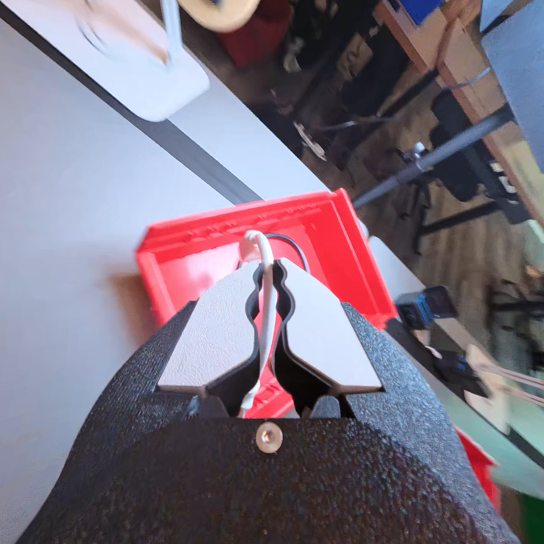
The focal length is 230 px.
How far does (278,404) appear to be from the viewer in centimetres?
24.0

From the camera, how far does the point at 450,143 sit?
0.345m

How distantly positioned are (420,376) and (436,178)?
2209 mm

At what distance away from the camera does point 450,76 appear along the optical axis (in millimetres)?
1017

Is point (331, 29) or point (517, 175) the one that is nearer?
point (517, 175)

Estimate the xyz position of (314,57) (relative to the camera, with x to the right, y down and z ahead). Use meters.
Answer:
(0.310, -1.547, 1.650)

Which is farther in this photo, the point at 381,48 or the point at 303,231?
the point at 381,48

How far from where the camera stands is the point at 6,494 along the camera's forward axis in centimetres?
19.5

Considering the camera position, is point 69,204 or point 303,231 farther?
point 303,231

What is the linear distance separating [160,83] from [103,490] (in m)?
0.474

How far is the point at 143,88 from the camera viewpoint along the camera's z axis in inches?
13.22

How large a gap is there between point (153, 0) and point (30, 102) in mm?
1576

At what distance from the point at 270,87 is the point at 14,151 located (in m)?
1.713

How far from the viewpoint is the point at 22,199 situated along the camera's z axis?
24.4cm

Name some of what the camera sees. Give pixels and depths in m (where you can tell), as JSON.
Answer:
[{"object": "red bin", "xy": [368, 250], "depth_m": 0.350}, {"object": "white power cord", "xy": [268, 309]}]

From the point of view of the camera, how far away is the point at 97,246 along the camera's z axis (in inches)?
10.53

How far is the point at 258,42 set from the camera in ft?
4.427

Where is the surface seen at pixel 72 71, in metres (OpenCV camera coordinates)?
(-0.260, -0.262, 0.298)
